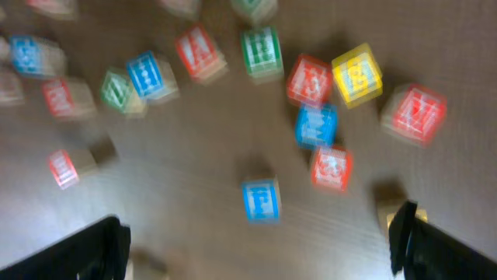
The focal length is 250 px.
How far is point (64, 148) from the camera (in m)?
0.310
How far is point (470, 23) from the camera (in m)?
0.208
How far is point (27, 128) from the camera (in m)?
0.319
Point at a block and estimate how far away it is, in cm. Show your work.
Location: (356, 69)
Edges: (337, 85), (377, 66)
Size in the image = √((377 - 337)² + (85 - 66)²) = 44 px
Actual size ≈ 3.3 cm
Depth = focal length × actual size / size in the image = 250 × 3.3 / 44 = 18.8 cm
